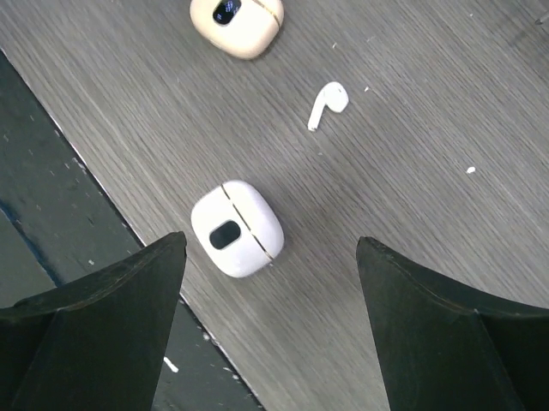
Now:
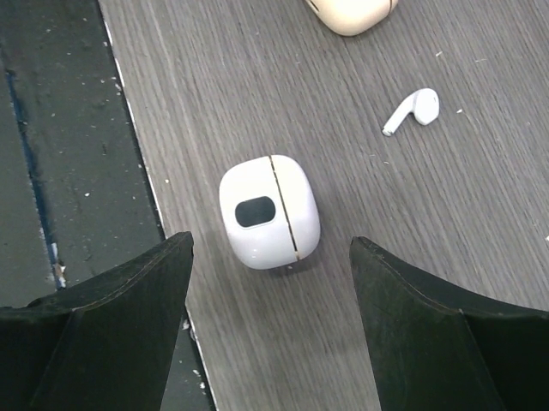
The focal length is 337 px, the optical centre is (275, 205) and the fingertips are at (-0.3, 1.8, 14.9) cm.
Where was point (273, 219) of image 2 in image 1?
[240, 235]
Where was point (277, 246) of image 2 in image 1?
[251, 255]
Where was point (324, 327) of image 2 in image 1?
[313, 302]
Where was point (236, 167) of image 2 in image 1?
[199, 202]
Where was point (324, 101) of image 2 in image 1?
[253, 119]
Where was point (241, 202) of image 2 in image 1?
[212, 231]
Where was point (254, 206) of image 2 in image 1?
[222, 231]
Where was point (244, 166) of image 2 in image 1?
[205, 200]
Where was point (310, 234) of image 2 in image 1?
[274, 236]
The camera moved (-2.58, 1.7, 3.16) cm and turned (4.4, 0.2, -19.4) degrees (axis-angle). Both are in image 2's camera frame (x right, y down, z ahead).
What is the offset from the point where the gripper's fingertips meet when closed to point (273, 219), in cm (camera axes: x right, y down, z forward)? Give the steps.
Match in image 1: (240, 235)
Lens distortion: small
Corrected for the turn = (240, 235) rotated by (-4.4, -0.2, 19.4) degrees = (226, 247)
Shift in x = 226 - 273 = -47 px
Pixels from centre = 226 - 275 = -49 px
Depth = (focal length * move right - pixels from centre * move ahead) / shift = (337 * (-2.58) - (-49) * 3.16) / (-47) = (-869.46 - (-154.84)) / (-47) = -714.62 / (-47) = 15.2 cm
Right of the camera = (x - centre x) * depth / focal length = (273 - 275) * 15.2 / 337 = -0.1 cm
Down from the camera = (y - centre y) * depth / focal length = (219 - 205) * 15.2 / 337 = 0.6 cm
Offset = (right, down, depth) - fingertips = (-0.1, 0.6, 15.2) - (-0.3, 1.8, 14.9) = (0.2, -1.2, 0.3) cm
Would the fingertips close on that exact spot? maybe
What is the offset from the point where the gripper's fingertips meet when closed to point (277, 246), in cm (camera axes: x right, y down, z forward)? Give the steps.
Match in image 1: (251, 255)
Lens distortion: small
Corrected for the turn = (251, 255) rotated by (-4.4, -0.2, 19.4) degrees = (230, 270)
Shift in x = 230 - 277 = -47 px
Pixels from centre = 230 - 275 = -45 px
Depth = (focal length * move right - pixels from centre * move ahead) / shift = (337 * (-2.58) - (-45) * 3.16) / (-47) = (-869.46 - (-142.2)) / (-47) = -727.26 / (-47) = 15.5 cm
Right of the camera = (x - centre x) * depth / focal length = (277 - 275) * 15.5 / 337 = 0.1 cm
Down from the camera = (y - centre y) * depth / focal length = (246 - 205) * 15.5 / 337 = 1.9 cm
Offset = (right, down, depth) - fingertips = (0.1, 1.9, 15.5) - (-0.3, 1.8, 14.9) = (0.4, 0.1, 0.6) cm
Would the fingertips close on that exact spot? yes
